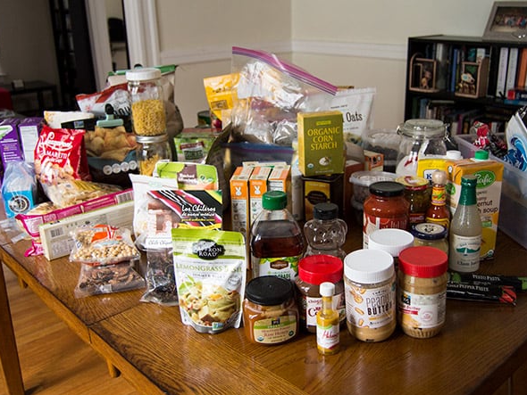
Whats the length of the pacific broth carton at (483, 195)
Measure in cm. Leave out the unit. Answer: 18.2
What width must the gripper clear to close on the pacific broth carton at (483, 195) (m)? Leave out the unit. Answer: 0.100
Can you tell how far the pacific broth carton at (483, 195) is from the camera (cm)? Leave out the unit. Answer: 151.8
